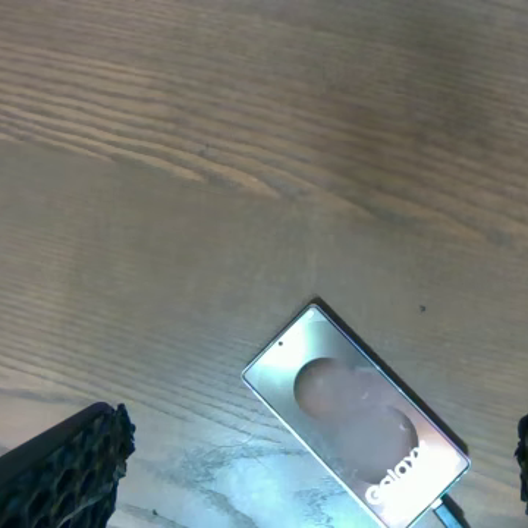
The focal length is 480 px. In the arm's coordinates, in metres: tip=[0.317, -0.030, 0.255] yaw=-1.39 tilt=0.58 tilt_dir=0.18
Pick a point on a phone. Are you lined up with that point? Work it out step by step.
Phone: at (320, 380)
Spot straight below the gripper: (325, 355)
Gap right in the image ≈ -0.003 m
Gap up in the image ≈ -0.019 m
Image right, in the arm's axes = (cos(yaw), sin(yaw)) = (cos(-1.39), sin(-1.39)) = (0.180, -0.984)
Image up, in the arm's axes = (-sin(yaw), cos(yaw)) = (0.984, 0.180)
Move = gap right × image right + gap up × image up = -0.003 × (0.180, -0.984) + (-0.019) × (0.984, 0.180) = (-0.019, 0.000) m
Goal = tip + move = (0.317, -0.030) + (-0.019, 0.000) = (0.298, -0.030) m
Length of the move = √((-0.019)² + 0.000²) = 0.019 m
Lined up (within 0.02 m)? 0.019 < 0.02, so yes
